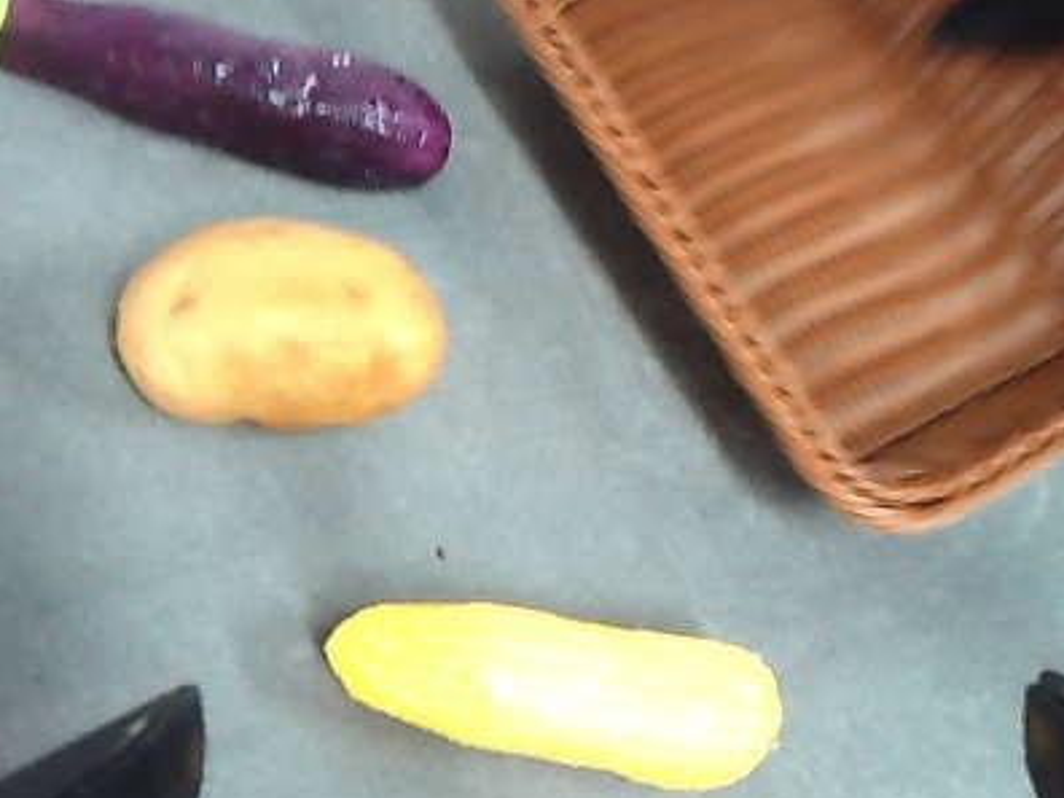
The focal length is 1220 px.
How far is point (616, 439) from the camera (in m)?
0.435
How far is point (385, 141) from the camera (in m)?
0.421
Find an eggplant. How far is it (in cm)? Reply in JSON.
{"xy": [321, 114], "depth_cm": 41.1}
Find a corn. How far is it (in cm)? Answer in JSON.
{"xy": [662, 710], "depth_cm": 34.3}
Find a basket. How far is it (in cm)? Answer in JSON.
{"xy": [931, 253], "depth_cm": 52.0}
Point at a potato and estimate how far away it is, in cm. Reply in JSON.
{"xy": [286, 323], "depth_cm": 34.6}
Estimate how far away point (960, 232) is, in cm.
52.2
